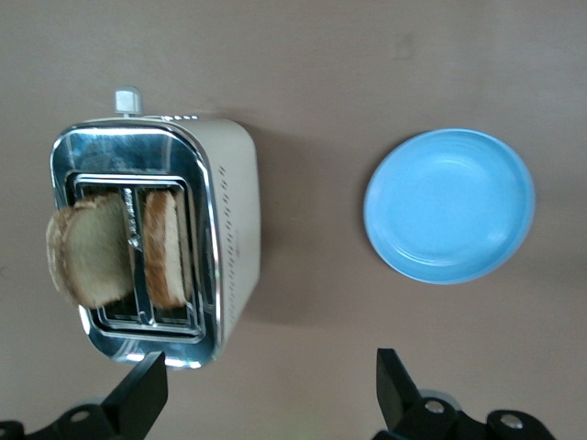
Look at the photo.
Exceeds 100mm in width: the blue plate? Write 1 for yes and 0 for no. 1
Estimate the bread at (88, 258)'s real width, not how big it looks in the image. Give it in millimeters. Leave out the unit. 68
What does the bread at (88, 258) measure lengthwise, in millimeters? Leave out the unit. 98
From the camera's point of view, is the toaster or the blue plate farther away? blue plate
